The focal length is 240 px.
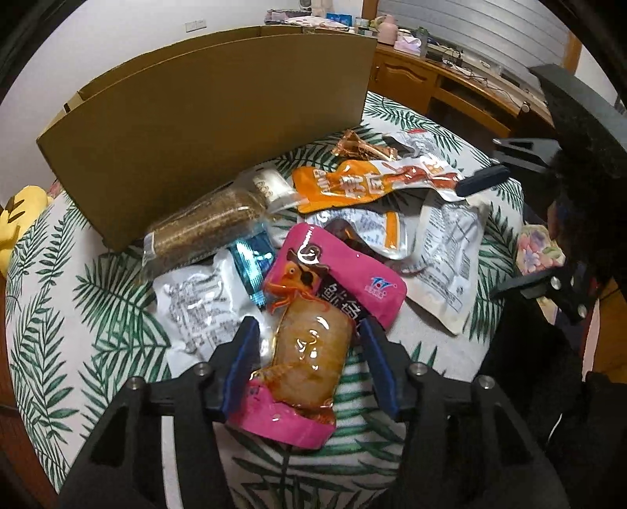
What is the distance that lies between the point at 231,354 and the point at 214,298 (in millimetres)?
48

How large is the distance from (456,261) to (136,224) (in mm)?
246

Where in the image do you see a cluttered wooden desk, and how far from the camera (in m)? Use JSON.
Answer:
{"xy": [451, 78], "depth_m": 0.806}

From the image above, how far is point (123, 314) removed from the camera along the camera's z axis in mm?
129

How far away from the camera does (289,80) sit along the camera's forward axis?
0.511ft

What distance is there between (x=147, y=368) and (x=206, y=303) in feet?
0.208

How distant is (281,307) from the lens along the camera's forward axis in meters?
0.125

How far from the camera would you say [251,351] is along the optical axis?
0.327 feet

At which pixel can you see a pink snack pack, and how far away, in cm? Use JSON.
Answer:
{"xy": [314, 313], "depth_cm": 11.0}

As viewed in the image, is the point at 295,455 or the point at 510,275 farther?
the point at 510,275

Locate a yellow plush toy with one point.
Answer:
(20, 219)

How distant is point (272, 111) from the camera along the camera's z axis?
17.0 centimetres

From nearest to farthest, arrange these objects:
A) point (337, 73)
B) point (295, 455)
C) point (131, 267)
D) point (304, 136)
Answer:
point (295, 455) → point (131, 267) → point (337, 73) → point (304, 136)

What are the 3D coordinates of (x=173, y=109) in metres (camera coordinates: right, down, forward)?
(-0.088, -0.095, 0.112)

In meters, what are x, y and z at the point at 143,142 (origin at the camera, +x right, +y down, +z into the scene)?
(-0.108, -0.075, 0.113)

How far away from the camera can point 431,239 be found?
16.3 centimetres

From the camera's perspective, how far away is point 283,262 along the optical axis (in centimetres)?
12.8

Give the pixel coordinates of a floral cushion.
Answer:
(537, 251)

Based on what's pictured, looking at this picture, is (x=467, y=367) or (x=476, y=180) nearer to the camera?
(x=467, y=367)

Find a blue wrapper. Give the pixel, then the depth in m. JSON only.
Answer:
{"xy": [253, 262], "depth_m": 0.141}

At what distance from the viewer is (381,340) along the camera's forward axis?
0.096 m

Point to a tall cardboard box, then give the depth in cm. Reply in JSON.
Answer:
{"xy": [216, 118], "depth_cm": 14.1}

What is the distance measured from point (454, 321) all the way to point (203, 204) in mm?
189
